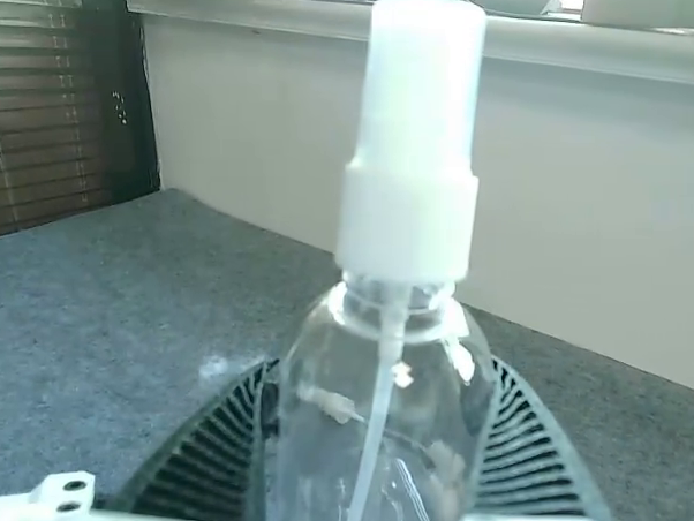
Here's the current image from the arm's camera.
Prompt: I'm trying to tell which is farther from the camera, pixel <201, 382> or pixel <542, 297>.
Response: Pixel <542, 297>

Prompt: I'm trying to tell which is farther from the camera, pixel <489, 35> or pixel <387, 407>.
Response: Pixel <489, 35>

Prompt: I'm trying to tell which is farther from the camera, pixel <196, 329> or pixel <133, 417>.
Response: Pixel <196, 329>

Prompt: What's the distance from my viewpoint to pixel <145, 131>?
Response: 75.5 centimetres

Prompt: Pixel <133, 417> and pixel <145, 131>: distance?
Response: 49.3 centimetres

